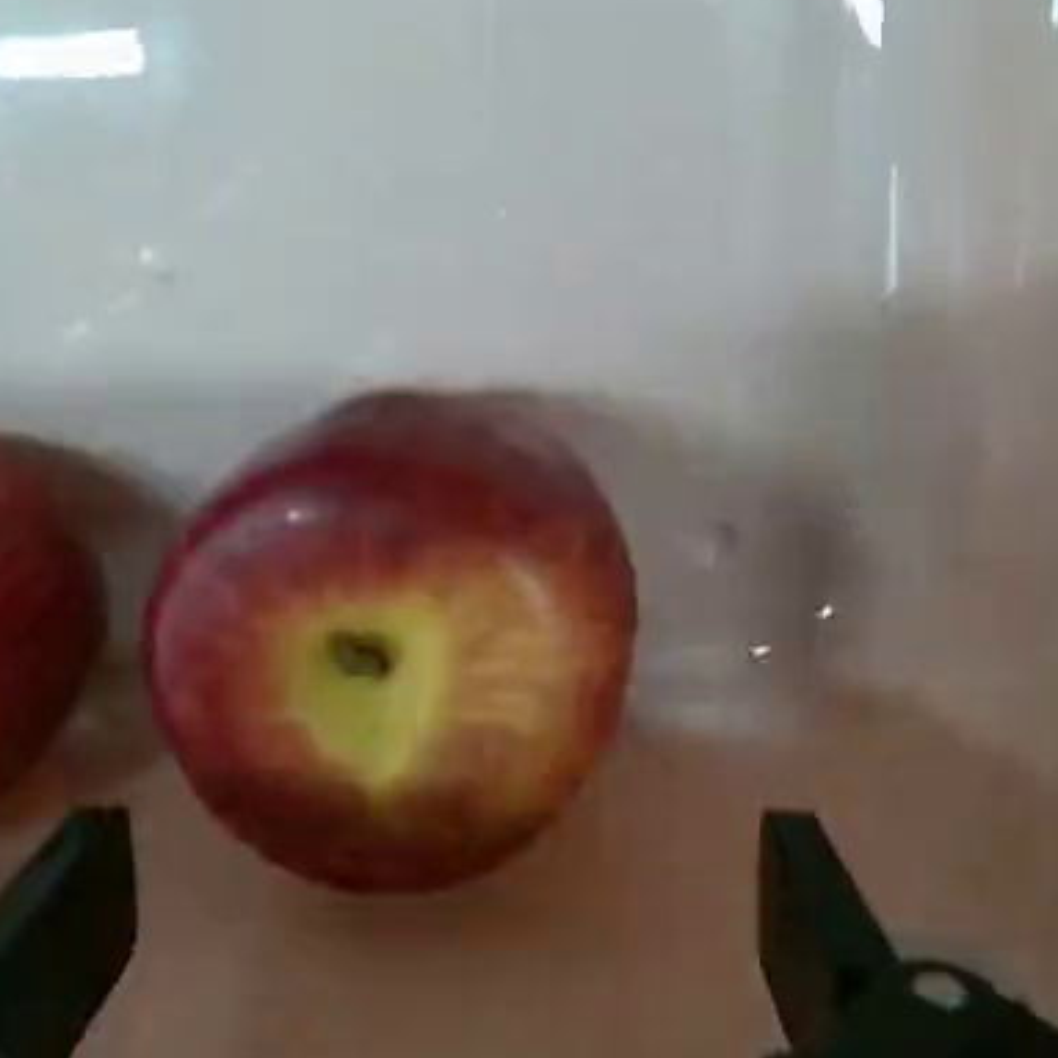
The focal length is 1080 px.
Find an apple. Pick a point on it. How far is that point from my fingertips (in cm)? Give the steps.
Where the fingertips would meet: pixel (453, 827), depth ~ 15.6 cm
Apple: pixel (390, 617), depth ~ 13.9 cm
Forward = object depth - fingertip depth = 13.9 - 15.6 = -1.7 cm
Right of the fingertips ~ -0.7 cm
Down from the fingertips ~ -3.3 cm
Total distance = sqrt(forward**2 + right**2 + down**2) = sqrt((-1.7)**2 + (-0.7)**2 + (-3.3)**2) = 3.8 cm
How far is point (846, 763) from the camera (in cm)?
21.2
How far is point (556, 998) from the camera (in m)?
0.232
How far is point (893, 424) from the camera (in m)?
0.196
